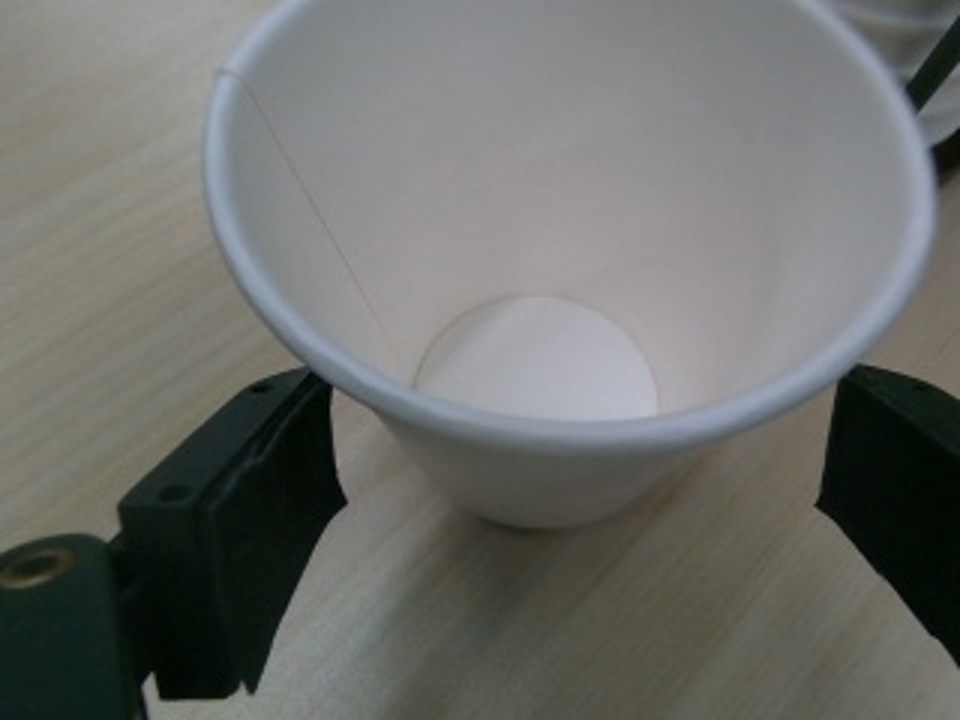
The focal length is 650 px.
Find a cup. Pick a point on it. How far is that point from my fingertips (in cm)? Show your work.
Where the fingertips would meet: pixel (571, 403), depth ≈ 11.4 cm
Cup: pixel (556, 193), depth ≈ 12.4 cm
Ahead = object depth - fingertip depth = 12.4 - 11.4 = 1.0 cm
Right of the fingertips ≈ -0.2 cm
Down from the fingertips ≈ -3.9 cm
Distance = √(ahead² + right² + down²) = √(1.0² + (-0.2)² + (-3.9)²) = 4.0 cm
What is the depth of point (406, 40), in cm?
8.8
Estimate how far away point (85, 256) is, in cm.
17.7
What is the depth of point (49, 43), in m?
0.216
